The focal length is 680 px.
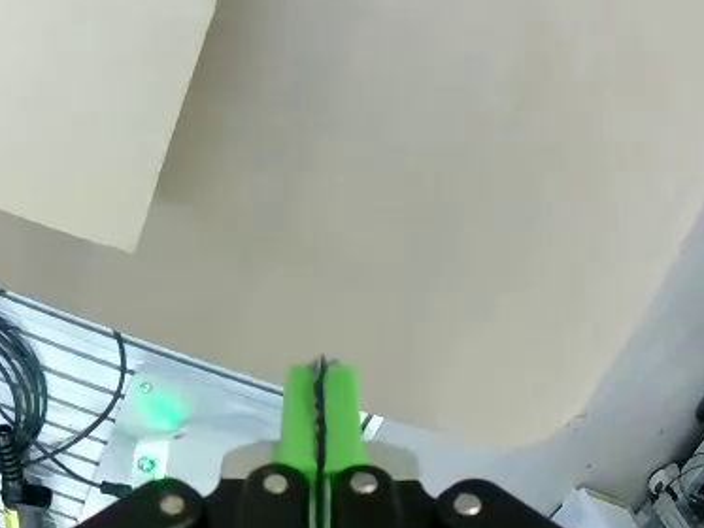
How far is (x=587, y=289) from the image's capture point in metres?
0.443

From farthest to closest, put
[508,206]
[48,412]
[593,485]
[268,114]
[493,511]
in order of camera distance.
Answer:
[593,485], [48,412], [508,206], [268,114], [493,511]

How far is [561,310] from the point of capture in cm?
44.6

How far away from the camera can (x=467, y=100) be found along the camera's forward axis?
1.233 feet

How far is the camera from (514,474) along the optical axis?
5.833ft

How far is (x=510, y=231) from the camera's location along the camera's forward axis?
1.359 feet

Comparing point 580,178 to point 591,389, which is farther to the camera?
point 591,389

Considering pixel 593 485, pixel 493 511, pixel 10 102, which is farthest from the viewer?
pixel 593 485

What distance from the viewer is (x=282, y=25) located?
13.49 inches

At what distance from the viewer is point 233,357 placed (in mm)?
422

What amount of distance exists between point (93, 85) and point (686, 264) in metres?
1.637

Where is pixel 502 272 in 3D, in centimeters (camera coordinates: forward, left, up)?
(42.5, -9.7, -0.6)

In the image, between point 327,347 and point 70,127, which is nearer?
point 70,127

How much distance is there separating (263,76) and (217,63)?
26 mm

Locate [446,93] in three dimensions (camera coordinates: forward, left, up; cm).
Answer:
(37.2, -5.5, 9.6)

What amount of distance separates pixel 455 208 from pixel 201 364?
0.303 m

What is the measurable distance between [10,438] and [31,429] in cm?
2.5

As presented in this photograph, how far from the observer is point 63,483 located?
0.619m

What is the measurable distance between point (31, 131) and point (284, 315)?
0.206 m

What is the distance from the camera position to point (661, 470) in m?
1.891

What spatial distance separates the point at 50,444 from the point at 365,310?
382 millimetres

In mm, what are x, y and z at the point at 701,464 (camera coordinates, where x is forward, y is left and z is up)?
(1803, -1070, -619)

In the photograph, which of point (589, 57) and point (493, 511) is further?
point (589, 57)
